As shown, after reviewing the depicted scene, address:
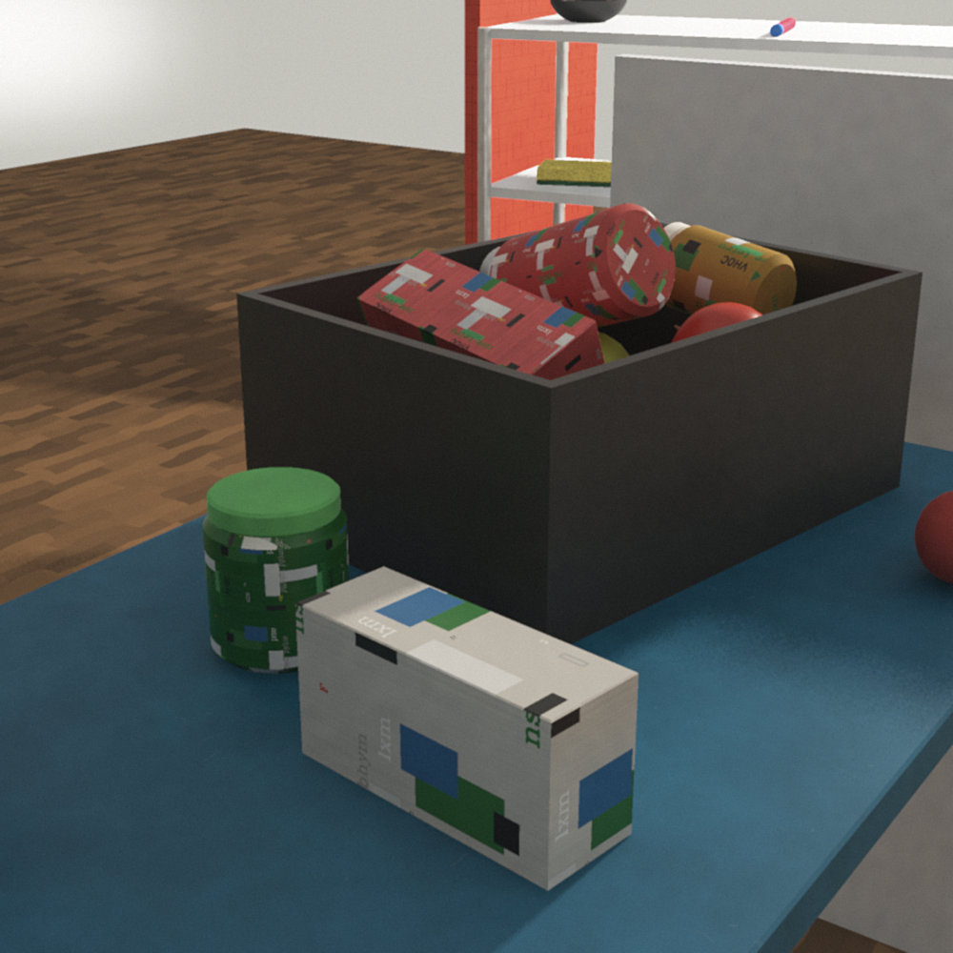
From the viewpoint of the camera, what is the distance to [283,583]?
2.841ft

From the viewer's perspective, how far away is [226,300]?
4.14 metres

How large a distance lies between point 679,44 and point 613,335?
2.487 feet

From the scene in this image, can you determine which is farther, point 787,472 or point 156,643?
point 787,472

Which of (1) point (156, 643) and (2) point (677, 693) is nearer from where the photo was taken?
(2) point (677, 693)

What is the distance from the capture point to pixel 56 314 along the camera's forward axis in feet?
13.16

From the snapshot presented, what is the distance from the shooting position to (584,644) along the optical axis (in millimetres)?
927

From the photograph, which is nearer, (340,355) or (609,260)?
(340,355)

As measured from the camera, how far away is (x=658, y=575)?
0.97 meters

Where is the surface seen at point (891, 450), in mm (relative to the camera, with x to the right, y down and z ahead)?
(316, -20, 1150)

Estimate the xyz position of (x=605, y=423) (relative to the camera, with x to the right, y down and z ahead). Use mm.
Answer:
(77, -31, 895)

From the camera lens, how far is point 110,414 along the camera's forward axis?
127.71 inches

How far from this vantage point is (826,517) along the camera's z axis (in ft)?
3.63

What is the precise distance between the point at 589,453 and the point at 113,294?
3526 mm

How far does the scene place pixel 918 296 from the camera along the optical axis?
1.12 meters

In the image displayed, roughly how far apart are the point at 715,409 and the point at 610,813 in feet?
1.10

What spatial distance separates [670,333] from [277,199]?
4.40m

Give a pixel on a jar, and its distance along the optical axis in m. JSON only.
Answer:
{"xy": [593, 264], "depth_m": 1.063}
